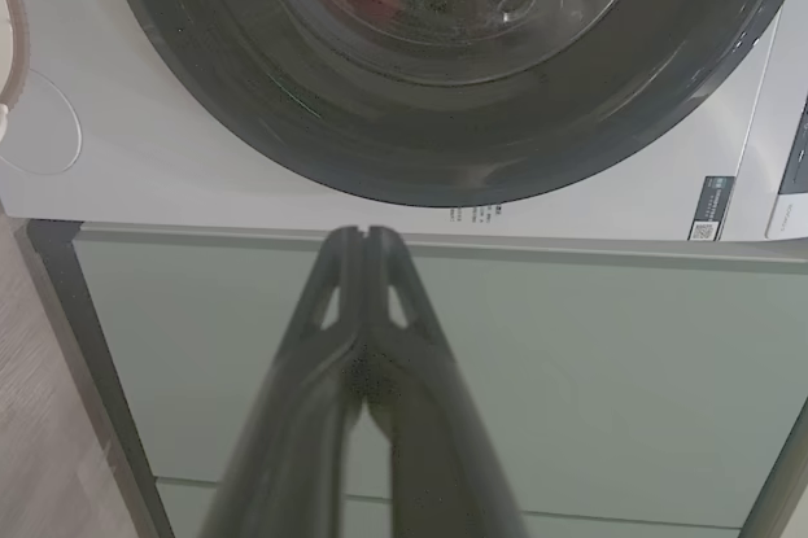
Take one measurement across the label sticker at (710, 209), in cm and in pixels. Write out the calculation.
Actual size ≈ 6.2 cm
Opposite edges: (702, 240), (720, 176)
Size in pixels = sqrt((720 - 702)^2 + (240 - 176)^2) = 66 px
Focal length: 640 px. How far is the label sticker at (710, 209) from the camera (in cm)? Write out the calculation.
Depth = focal length * actual size / size in pixels = 640 * 6.2 / 66 = 60.1 cm
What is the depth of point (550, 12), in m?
0.51
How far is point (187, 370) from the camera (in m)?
0.79
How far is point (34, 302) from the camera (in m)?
0.78
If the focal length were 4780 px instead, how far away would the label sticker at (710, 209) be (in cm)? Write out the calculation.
Depth = focal length * actual size / size in pixels = 4780 * 6.2 / 66 = 449.0 cm
